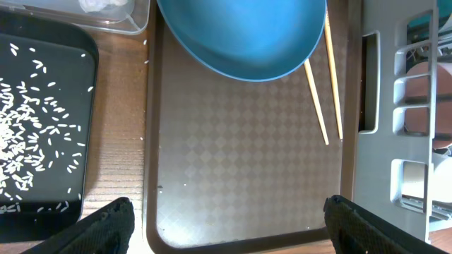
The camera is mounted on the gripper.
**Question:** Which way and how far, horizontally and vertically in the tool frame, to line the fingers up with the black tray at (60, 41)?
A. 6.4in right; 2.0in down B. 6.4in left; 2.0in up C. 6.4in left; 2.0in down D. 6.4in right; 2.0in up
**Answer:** B. 6.4in left; 2.0in up

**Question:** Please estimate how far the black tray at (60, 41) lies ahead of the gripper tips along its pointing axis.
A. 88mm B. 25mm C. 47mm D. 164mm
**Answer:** D. 164mm

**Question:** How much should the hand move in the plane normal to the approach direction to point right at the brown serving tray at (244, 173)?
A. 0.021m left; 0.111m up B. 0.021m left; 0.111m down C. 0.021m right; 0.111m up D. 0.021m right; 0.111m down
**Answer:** D. 0.021m right; 0.111m down

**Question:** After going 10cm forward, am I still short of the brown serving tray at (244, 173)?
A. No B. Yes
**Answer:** B. Yes

